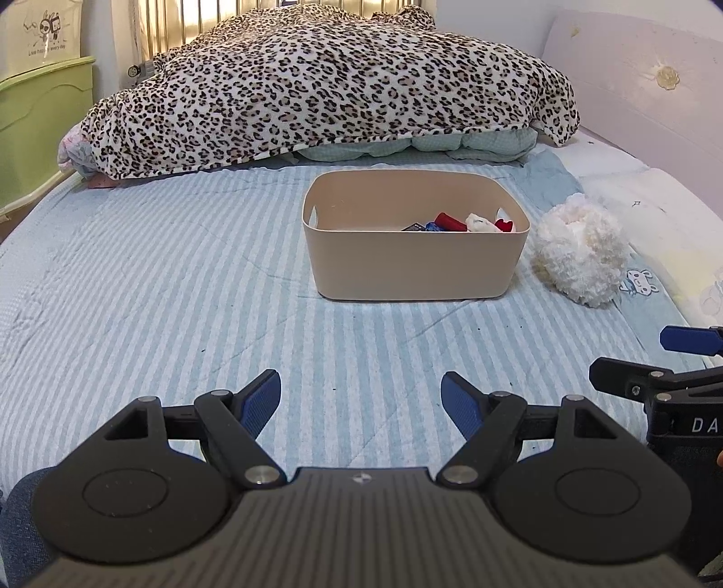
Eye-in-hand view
Is the point at [254, 17] nearer the camera than the beige plastic bin at [414, 263], or is it the reverse?
A) the beige plastic bin at [414, 263]
B) the point at [254, 17]
A
The point at [506, 37] vs the striped blue bedsheet at [158, 294]: is the first one nearer the camera?
A) No
B) Yes
A
How far away does the white fluffy plush toy at [579, 258] sit from the point where this was shot?
A) 21 cm
B) 42 cm
C) 10 cm
B
distance from camera to the point at [329, 239]?
A) 21 cm
B) 12 cm
C) 38 cm
D) 7 cm
C
what's the real distance the striped blue bedsheet at [158, 294] to the beige plastic bin at [414, 263]
A) 16 cm
B) 25 cm
C) 37 cm
D) 11 cm
C
Depth estimate for the point at [124, 438], please.
A) 7 cm
B) 2 cm
C) 3 cm
D) 15 cm
A
